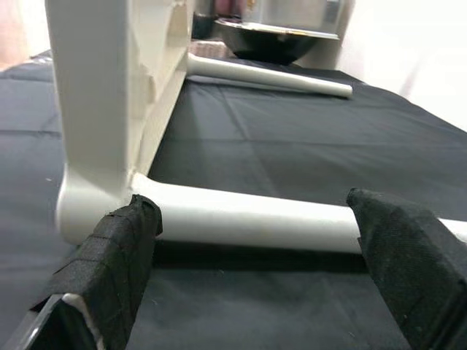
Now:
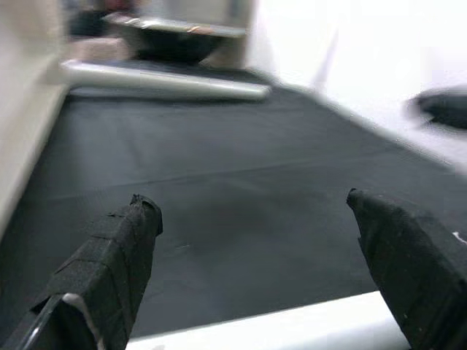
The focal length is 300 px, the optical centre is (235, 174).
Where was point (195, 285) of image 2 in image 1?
hidden
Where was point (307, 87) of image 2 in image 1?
[397, 87]
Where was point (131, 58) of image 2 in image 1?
[230, 57]
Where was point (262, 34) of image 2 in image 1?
[355, 37]
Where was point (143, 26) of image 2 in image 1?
[248, 28]
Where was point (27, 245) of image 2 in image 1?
[166, 166]
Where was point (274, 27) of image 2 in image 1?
[369, 30]
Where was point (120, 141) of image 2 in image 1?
[225, 115]
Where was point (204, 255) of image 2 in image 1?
[289, 191]
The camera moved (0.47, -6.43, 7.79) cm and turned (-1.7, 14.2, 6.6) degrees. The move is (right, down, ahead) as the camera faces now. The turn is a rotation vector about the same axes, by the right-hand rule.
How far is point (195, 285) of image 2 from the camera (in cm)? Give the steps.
In image 1: hidden, so can't triangulate
Estimated depth ≈ 23.3 cm
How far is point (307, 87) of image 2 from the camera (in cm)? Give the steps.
In image 1: (397, 87)
Lens distortion: small
Corrected for the turn = (397, 87) rotated by (1.7, -14.2, -6.6) degrees = (302, 73)
Disparity in y = 73 − 87 = -14 px
Pixels from centre = 73 − 174 = -101 px
Depth = (focal length × move down − pixels from centre × move ahead) / disparity = (300 × (-6.43) − (-101) × 7.79) / (-14) = (-1929 − (-786.79)) / (-14) = -1142.21 / (-14) = 81.6 cm
